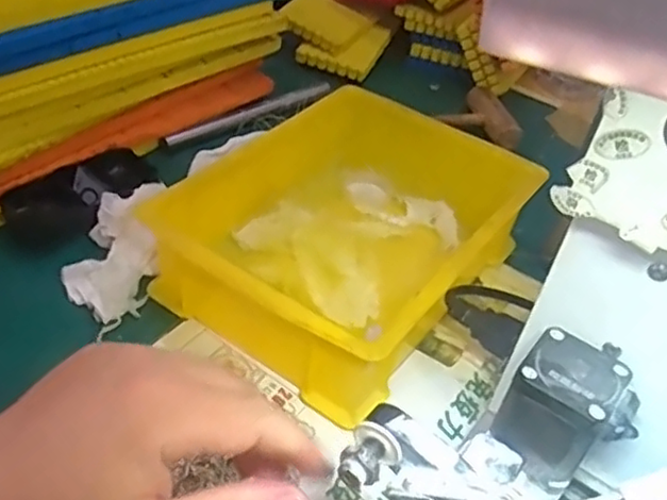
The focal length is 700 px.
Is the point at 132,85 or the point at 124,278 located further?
the point at 132,85

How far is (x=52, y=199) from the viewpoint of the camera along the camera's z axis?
0.51 m

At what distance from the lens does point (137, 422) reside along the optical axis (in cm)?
22.6

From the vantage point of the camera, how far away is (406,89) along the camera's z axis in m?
0.73

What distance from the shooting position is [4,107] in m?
0.46

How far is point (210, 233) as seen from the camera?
1.550 feet

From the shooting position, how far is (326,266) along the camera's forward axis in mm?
464

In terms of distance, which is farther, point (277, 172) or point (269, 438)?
point (277, 172)

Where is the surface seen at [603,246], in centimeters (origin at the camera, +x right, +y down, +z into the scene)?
(11.9, -0.2, 31.3)

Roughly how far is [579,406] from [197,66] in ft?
1.38

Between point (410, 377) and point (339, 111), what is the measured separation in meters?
0.21

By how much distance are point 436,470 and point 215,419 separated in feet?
0.26

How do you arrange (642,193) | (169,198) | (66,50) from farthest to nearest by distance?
1. (66,50)
2. (169,198)
3. (642,193)

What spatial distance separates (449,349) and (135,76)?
315mm

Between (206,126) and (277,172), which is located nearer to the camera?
(277,172)

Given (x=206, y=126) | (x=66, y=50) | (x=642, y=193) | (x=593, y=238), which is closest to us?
(x=642, y=193)

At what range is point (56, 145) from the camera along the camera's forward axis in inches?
20.15

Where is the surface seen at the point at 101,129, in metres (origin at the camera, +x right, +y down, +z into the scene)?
(-0.183, -0.096, 0.541)

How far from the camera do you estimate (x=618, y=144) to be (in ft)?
0.81

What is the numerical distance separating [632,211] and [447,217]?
0.29 metres

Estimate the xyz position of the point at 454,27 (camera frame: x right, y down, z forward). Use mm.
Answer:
(125, -231, 728)

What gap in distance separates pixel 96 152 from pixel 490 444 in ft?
1.33

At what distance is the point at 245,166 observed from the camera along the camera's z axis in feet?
1.56
